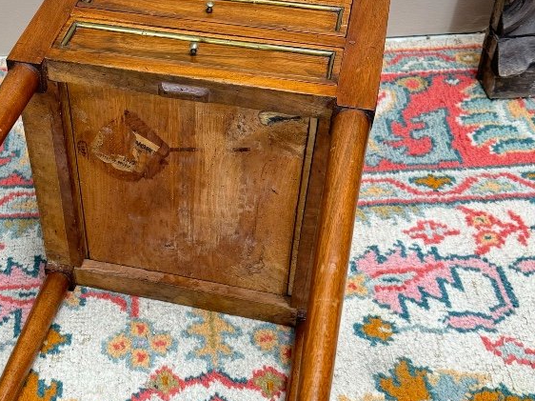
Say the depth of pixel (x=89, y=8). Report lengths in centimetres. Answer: 120.9 centimetres
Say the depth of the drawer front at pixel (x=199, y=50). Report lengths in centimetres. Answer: 113.6 centimetres
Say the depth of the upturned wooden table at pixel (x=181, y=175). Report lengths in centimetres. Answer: 119.4 centimetres
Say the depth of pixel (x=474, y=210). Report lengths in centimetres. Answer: 147.4 centimetres
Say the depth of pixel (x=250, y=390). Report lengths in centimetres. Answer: 128.7 centimetres
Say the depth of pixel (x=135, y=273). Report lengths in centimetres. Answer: 133.7 centimetres
